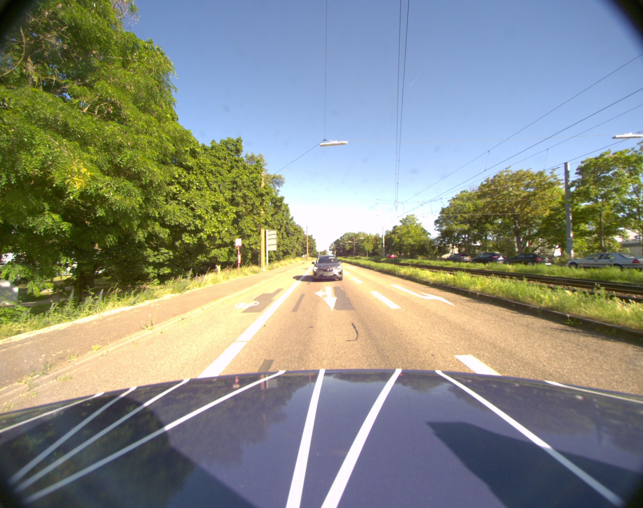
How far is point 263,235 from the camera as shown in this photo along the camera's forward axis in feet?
81.0

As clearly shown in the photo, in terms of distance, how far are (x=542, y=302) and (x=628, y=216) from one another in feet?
90.5

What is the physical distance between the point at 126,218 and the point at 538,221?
4861 cm

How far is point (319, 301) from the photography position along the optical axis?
8.19 m

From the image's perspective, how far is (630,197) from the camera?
23095 millimetres

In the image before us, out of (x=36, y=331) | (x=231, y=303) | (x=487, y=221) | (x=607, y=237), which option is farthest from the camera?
(x=487, y=221)

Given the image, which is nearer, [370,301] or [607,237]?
[370,301]

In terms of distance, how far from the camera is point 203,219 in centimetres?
984

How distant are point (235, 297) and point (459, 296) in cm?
868

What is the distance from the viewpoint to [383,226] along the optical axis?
76513 millimetres

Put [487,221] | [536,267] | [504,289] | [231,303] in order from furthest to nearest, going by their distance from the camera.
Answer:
[487,221] → [536,267] → [231,303] → [504,289]

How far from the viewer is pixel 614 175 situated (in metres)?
19.8

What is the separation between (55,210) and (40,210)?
0.73 meters

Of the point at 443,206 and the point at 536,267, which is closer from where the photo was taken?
the point at 536,267

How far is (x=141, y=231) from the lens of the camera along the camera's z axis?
22.1 ft

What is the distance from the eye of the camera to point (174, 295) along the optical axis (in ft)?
31.9

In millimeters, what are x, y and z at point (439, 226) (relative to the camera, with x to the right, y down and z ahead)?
(22036, -5673, 42611)

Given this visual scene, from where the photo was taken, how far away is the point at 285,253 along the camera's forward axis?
49350 millimetres

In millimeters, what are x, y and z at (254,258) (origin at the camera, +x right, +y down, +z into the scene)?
(-9044, 217, 30132)

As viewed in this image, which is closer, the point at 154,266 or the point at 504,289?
the point at 504,289

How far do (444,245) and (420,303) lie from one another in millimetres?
51403

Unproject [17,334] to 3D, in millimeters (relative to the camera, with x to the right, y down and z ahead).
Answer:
(-6836, 1754, 5058)

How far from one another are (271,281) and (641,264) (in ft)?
80.9
